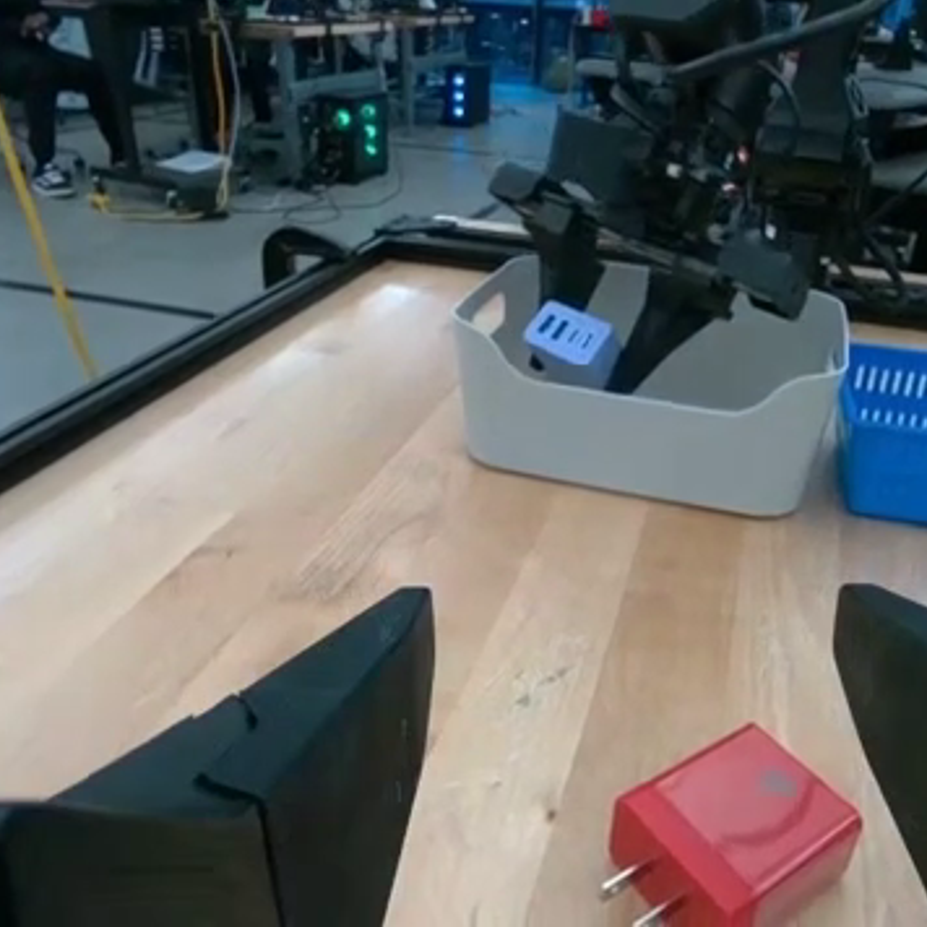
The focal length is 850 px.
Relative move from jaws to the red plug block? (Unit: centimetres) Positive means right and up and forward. +3.9, -11.6, +8.4
